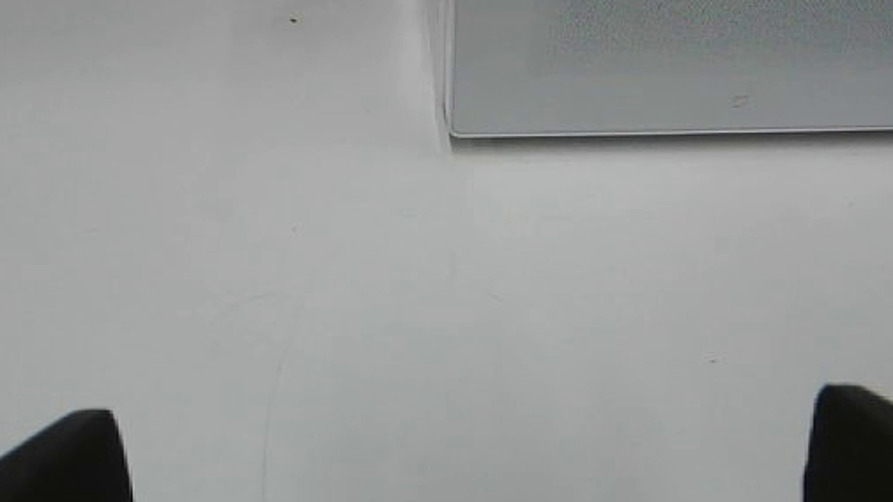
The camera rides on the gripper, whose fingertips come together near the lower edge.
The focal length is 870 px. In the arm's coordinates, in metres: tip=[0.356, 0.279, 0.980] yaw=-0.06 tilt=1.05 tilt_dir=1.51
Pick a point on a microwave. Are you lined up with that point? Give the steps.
Microwave: at (740, 7)
Spot straight below the gripper: below the image
Error right in the image ≈ 0.155 m
Error up in the image ≈ 0.372 m
Image right, in the arm's axes = (cos(yaw), sin(yaw)) = (cos(-0.06), sin(-0.06)) = (0.998, -0.060)
Image up, in the arm's axes = (-sin(yaw), cos(yaw)) = (0.060, 0.998)
Move = error right × image right + error up × image up = 0.155 × (0.998, -0.060) + 0.372 × (0.060, 0.998) = (0.177, 0.362) m
Target = tip + move = (0.356, 0.279) + (0.177, 0.362) = (0.533, 0.641) m
Distance to move = √(0.177² + 0.362²) = 0.403 m
Lined up (within 0.02 m)? 0.403 ≥ 0.02, so no
